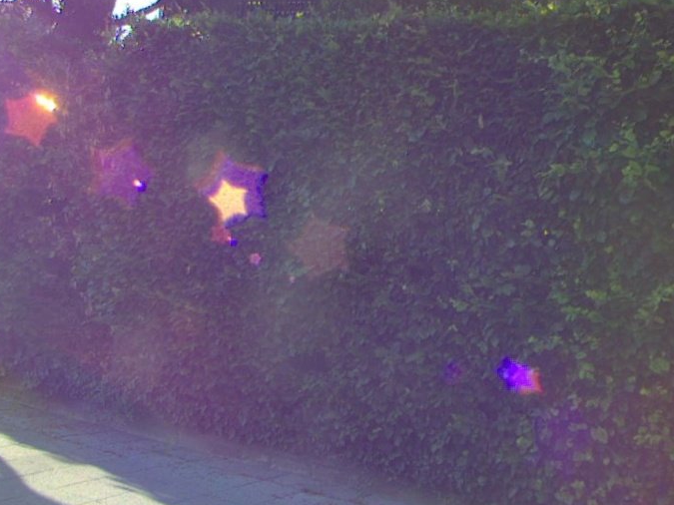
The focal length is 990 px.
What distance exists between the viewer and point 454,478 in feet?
19.0

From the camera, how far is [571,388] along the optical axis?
5.44m

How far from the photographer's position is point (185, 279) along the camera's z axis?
6.68m

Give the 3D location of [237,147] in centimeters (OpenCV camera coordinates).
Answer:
(-66, -66, 648)

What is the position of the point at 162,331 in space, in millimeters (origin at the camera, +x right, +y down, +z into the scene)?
(-1207, 528, 6748)

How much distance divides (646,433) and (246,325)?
104 inches

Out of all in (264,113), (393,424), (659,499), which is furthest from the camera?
(264,113)

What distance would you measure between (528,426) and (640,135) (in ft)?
5.31

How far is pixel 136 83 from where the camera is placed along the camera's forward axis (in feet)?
22.6

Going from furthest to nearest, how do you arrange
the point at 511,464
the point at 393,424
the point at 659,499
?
1. the point at 393,424
2. the point at 511,464
3. the point at 659,499

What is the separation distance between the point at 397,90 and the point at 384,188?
0.58 metres

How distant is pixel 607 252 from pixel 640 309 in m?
0.34

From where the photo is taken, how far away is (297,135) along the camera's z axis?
617 centimetres

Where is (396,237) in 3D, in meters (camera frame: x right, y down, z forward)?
(0.36, -0.08, 5.91)

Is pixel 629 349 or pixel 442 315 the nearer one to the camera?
pixel 629 349

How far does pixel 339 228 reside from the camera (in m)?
6.10

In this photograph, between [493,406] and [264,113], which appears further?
[264,113]

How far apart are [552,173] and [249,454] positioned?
273 centimetres

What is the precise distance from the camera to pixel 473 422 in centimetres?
571

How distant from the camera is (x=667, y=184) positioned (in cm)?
509

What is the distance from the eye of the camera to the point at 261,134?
6345 mm

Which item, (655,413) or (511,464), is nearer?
(655,413)

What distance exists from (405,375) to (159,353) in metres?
1.92
